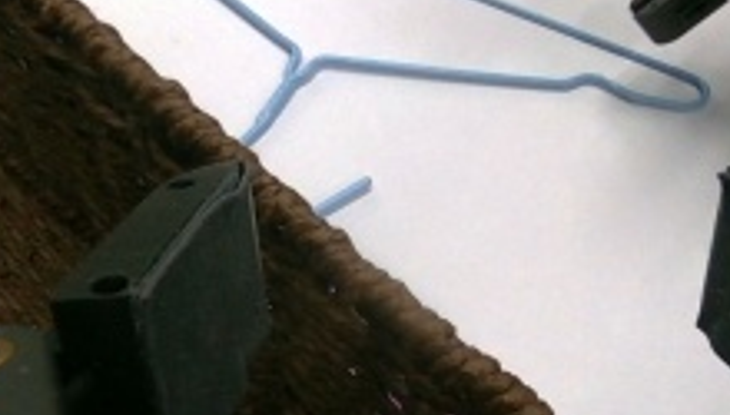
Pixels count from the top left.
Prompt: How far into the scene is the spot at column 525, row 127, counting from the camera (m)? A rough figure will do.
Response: Approximately 0.35 m

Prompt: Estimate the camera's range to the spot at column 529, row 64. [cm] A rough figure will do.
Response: Approximately 38 cm

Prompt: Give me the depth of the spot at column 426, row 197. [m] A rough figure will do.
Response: Approximately 0.31 m

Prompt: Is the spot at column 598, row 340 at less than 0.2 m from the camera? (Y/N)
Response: N

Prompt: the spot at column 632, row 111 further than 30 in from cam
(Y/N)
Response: N

